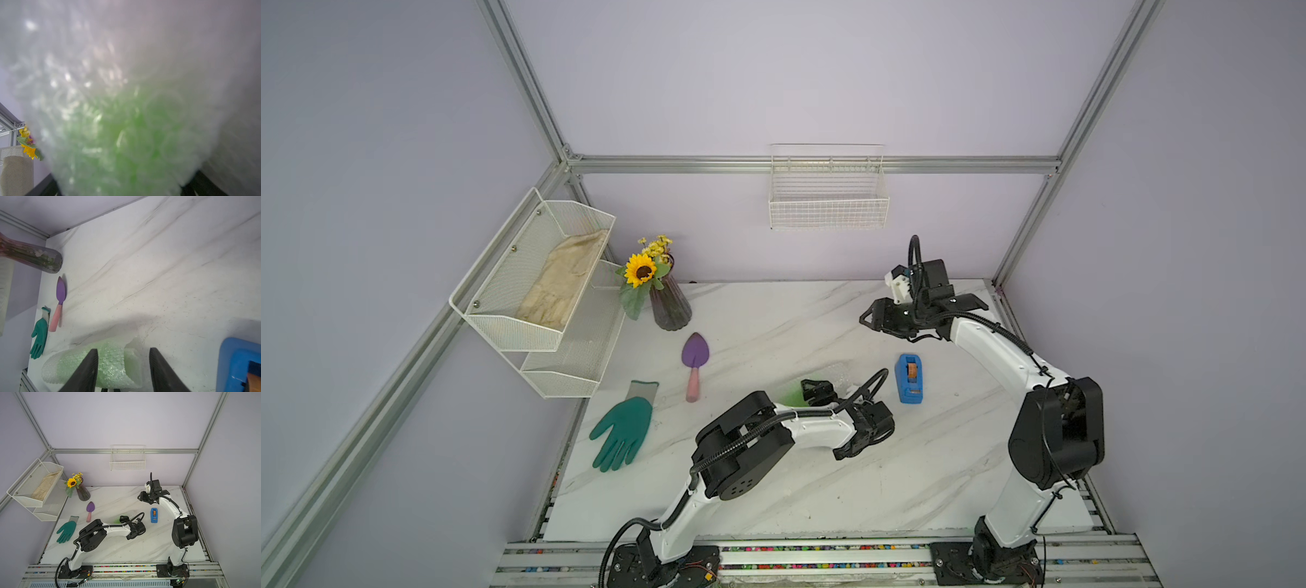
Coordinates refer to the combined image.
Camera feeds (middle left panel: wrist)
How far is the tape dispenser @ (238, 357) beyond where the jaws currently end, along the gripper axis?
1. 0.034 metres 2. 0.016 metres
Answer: 1. 0.034 metres
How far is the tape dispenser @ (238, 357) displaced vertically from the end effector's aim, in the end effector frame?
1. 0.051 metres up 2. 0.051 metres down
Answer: 2. 0.051 metres down
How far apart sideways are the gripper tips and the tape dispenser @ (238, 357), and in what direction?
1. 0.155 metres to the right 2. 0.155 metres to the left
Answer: 1. 0.155 metres to the right
